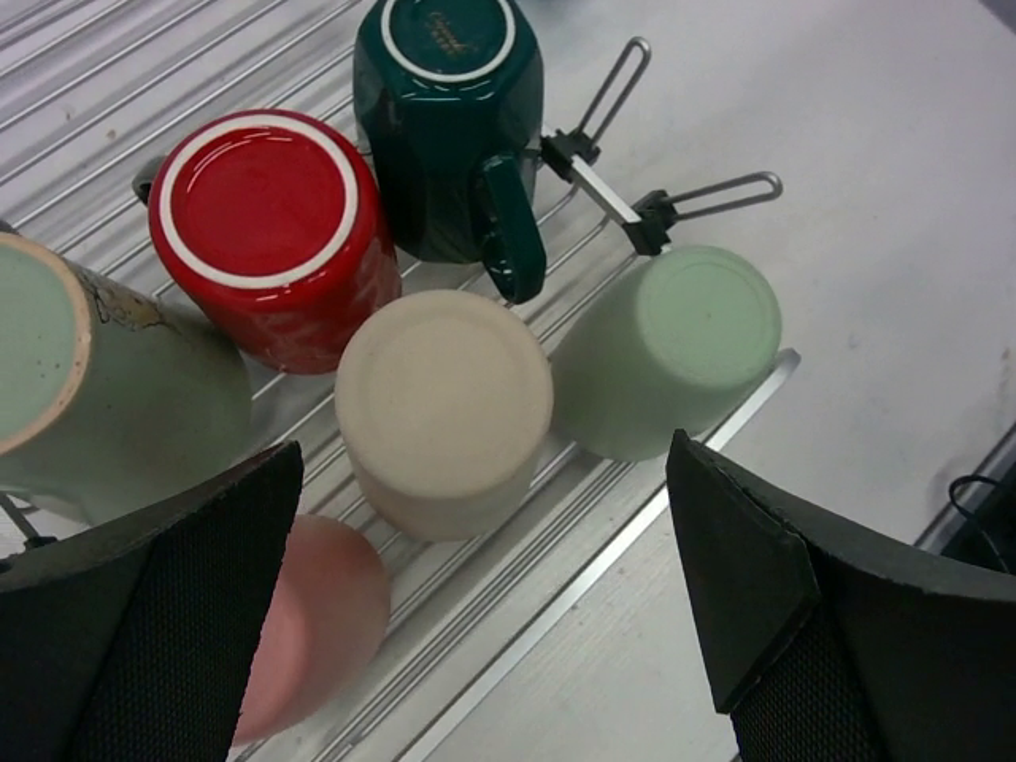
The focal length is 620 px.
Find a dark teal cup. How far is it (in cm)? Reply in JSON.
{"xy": [446, 70], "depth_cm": 21.2}
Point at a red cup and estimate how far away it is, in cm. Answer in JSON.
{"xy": [265, 223], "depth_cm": 22.2}
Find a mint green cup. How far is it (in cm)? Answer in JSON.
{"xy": [678, 340], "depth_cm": 20.6}
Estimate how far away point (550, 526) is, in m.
0.339
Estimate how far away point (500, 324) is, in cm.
17.6
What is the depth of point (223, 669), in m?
0.108
